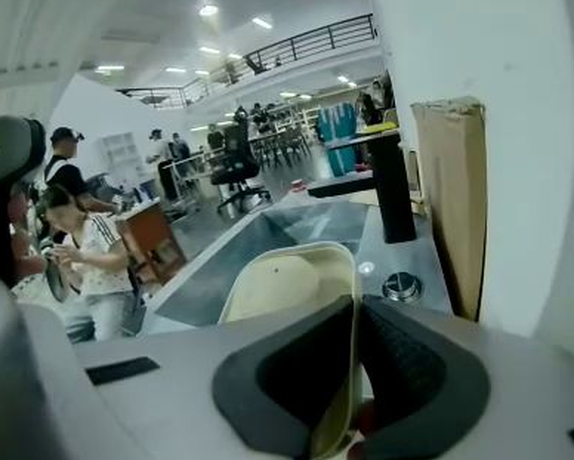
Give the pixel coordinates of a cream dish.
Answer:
(283,281)

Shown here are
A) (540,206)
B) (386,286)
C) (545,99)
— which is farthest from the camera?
(386,286)

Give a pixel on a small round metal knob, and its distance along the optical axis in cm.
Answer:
(400,284), 25.3 cm

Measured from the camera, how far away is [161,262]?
2259 mm

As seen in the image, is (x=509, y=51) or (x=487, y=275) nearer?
(x=509, y=51)

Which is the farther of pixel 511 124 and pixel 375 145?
pixel 375 145

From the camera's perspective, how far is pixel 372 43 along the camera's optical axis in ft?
13.915

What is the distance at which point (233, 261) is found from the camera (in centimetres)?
59.6

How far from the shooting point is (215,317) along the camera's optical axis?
529 mm

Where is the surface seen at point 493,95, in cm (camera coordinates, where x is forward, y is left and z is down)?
(8.1, -12.4, -8.1)

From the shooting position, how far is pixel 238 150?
8.677ft

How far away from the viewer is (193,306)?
1.587ft

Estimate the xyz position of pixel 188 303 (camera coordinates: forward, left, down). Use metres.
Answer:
(0.476, 0.205, 0.153)

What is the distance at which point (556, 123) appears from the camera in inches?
1.48

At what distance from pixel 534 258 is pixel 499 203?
0.054 m

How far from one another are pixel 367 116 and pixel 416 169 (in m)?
4.411

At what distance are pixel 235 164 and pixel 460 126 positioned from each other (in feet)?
8.910

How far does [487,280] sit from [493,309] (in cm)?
2.9

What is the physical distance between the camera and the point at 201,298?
506 mm
